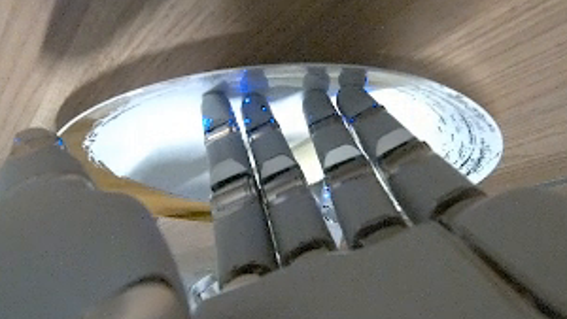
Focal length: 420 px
The photo places point [197, 97] at a depth of 0.156 m.
The distance of point [452, 23] from point [271, 46] is about 0.059 m.
Along the camera's viewing axis, point [377, 27] is 0.138 m out.
Of the two, point [290, 178] and point [452, 23], the farther is point [452, 23].
The distance separating point [148, 12] and point [564, 48] is roughly 0.140 m.
The range from the camera to point [148, 12] is 0.130 m.
Point [564, 48] appears at a camera distance of 0.150 m.
Point [271, 46] sits 0.146 m from the camera.
